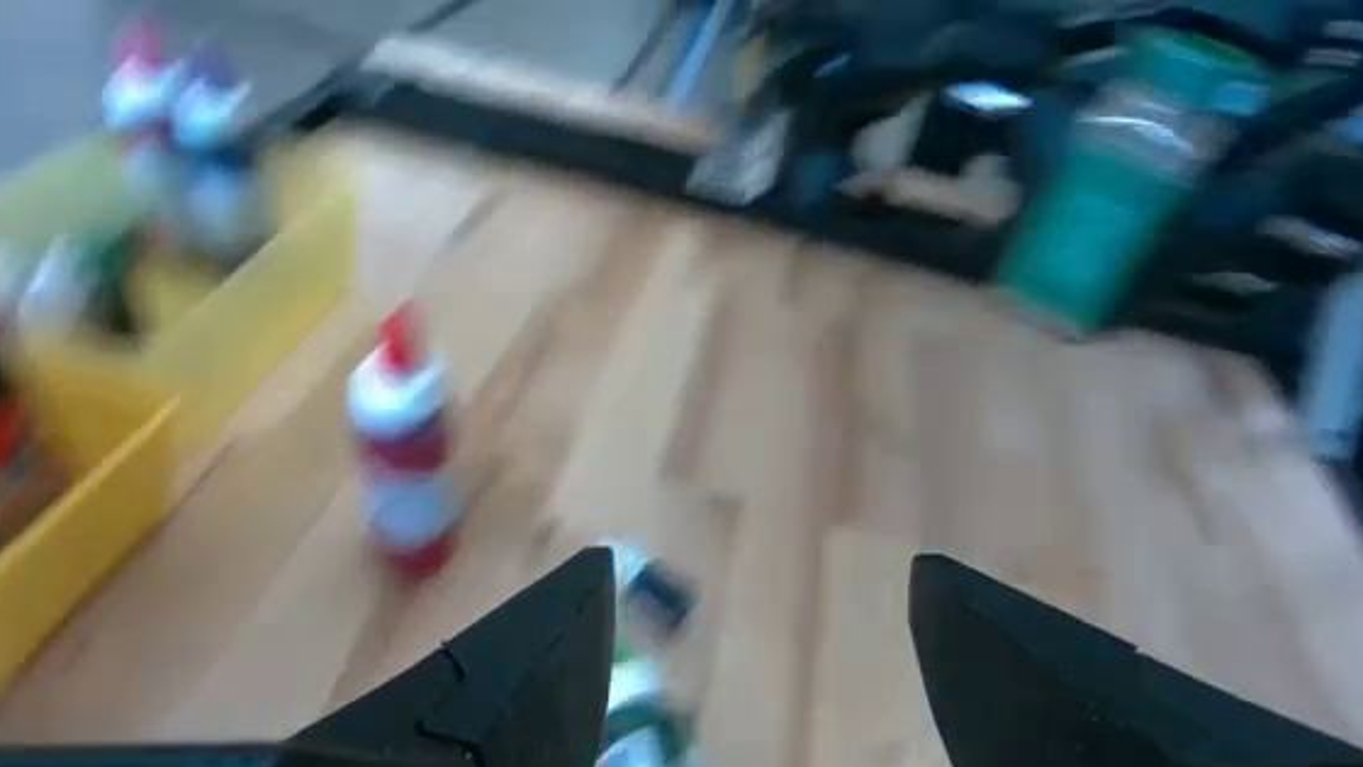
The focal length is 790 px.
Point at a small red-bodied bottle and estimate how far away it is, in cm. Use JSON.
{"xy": [397, 390], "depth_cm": 26.2}
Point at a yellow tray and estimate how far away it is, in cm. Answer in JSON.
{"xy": [98, 410], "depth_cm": 29.5}
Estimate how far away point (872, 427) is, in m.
0.445
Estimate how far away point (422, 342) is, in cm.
42.7
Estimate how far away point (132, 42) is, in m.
0.371
